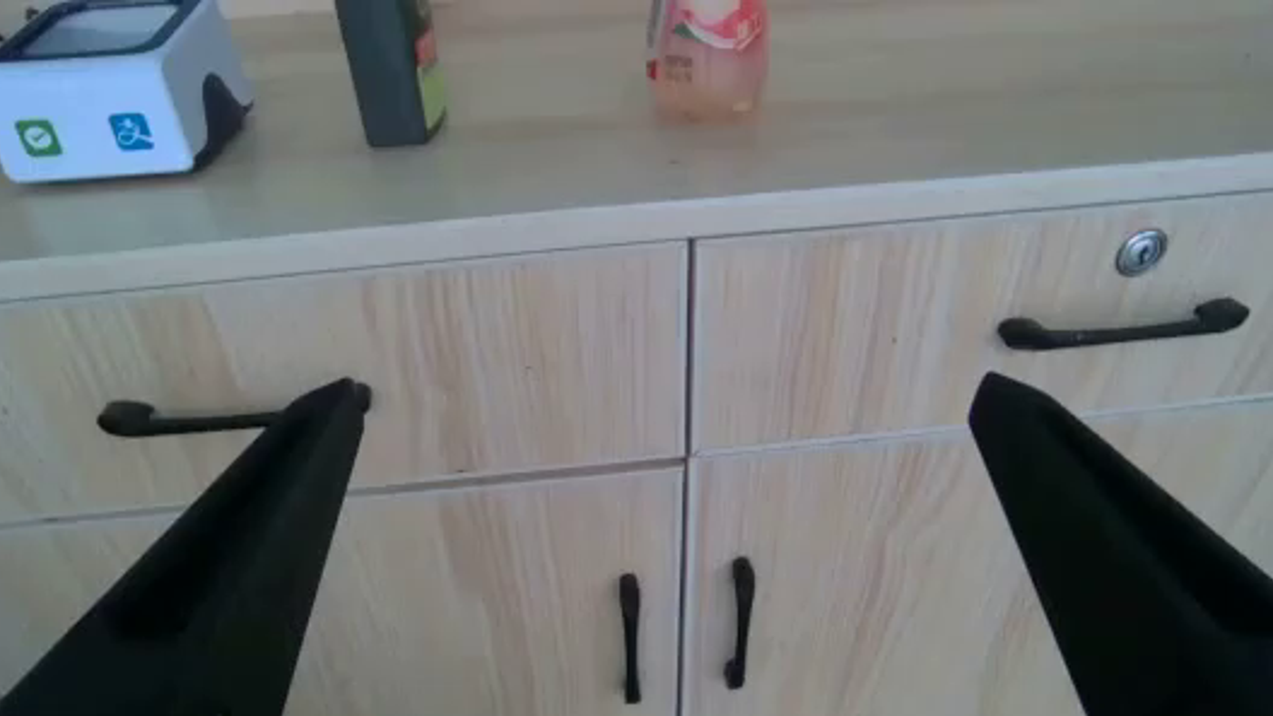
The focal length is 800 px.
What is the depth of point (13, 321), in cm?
35.3
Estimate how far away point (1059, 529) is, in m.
0.098
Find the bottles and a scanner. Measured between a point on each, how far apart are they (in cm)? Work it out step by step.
Bottles: at (389, 68), depth ~ 39.8 cm
Scanner: at (100, 83), depth ~ 37.6 cm
Offset across the image ~ 13.2 cm
Depth offset = 39.8 - 37.6 = 2.2 cm
Straight-line distance = sqrt(offset across the image**2 + depth offset**2) = sqrt(13.2**2 + 2.2**2) = 13.4 cm
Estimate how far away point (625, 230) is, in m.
0.349
